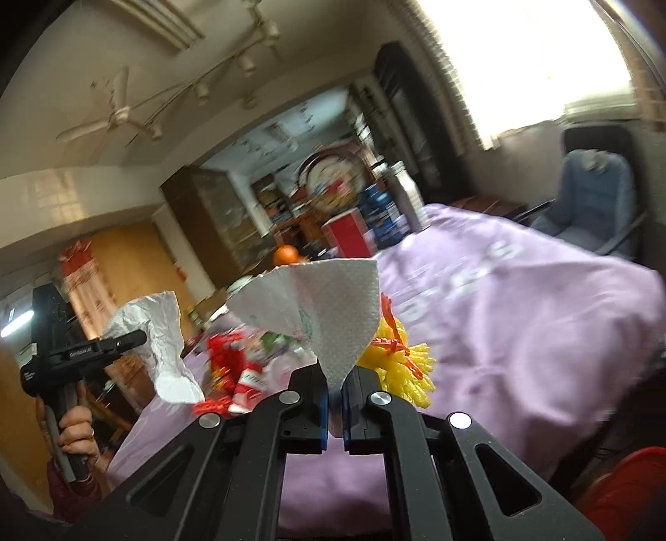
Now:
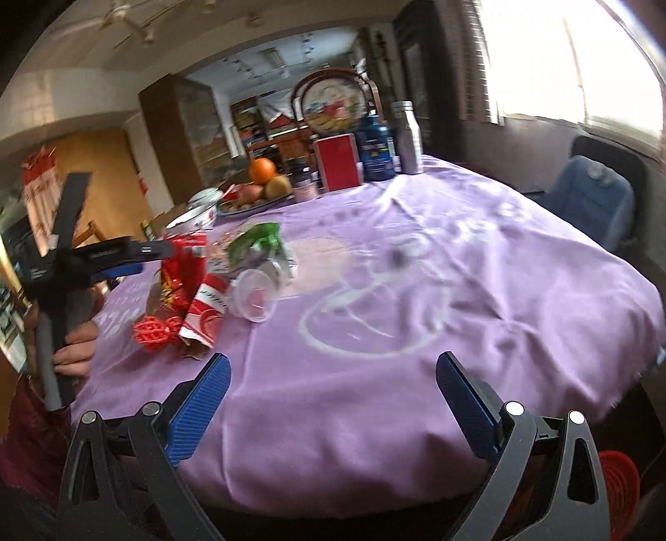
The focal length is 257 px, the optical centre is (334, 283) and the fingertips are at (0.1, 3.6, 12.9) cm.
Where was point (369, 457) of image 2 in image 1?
[359, 484]
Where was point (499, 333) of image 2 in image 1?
[472, 379]
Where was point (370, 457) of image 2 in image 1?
[360, 484]
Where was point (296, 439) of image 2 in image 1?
[309, 475]
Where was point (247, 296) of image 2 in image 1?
[280, 376]
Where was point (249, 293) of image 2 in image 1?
[281, 373]
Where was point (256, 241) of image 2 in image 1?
[279, 335]
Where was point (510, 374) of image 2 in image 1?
[476, 414]
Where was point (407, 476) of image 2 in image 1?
[386, 498]
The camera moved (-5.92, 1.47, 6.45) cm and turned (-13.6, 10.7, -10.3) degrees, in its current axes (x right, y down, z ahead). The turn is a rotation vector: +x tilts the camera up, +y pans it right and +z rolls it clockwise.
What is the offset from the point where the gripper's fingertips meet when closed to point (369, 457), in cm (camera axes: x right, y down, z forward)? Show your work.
Same point in image 1: (359, 484)
Lens distortion: too large to triangulate
Estimated depth: about 12.7 cm
Right of the camera: about 2.1 cm
Down from the camera: about 10.4 cm
From the fingertips = (right, down, depth) - fingertips = (2.1, 10.4, 12.7) - (0.1, 3.6, 12.9) = (2.0, 6.8, -0.2) cm
Between the fingers? no
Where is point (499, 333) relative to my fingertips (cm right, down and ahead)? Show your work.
Same point in image 1: (472, 379)
Lens distortion: too large to triangulate
Estimated depth: about 17.3 cm
Right of the camera: about 13.3 cm
Down from the camera: about 4.0 cm
From the fingertips = (right, down, depth) - fingertips = (13.3, 4.0, 17.3) - (0.1, 3.6, 12.9) = (13.2, 0.4, 4.4) cm
Between the fingers? no
